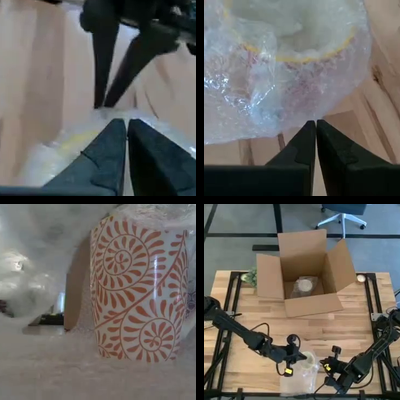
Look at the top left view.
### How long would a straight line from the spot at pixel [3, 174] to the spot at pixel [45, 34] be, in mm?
211 millimetres

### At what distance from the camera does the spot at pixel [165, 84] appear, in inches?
14.7 inches

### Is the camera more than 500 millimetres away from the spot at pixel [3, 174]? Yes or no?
No

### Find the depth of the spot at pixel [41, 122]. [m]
0.324 metres

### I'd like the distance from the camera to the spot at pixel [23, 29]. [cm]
41.8 centimetres

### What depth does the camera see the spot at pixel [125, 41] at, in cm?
41.0 centimetres

